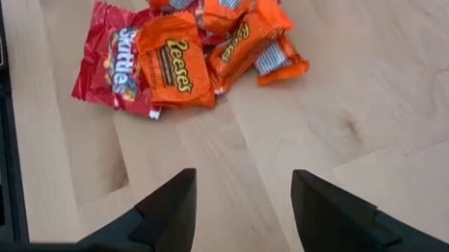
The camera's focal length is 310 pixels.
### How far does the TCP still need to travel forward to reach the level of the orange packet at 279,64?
14 cm.

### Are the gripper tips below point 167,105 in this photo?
Yes.

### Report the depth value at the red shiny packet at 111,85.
25 cm.

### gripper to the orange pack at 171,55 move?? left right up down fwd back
5 cm left, 2 cm up, 16 cm forward.

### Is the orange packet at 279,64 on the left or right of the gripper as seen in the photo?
Right.

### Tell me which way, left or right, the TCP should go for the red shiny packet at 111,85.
Left.

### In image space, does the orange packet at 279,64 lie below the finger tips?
No.

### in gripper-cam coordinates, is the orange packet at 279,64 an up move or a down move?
Up.

